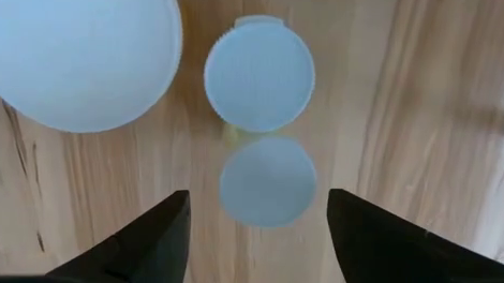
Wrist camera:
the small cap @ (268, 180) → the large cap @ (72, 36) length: 6 centimeters
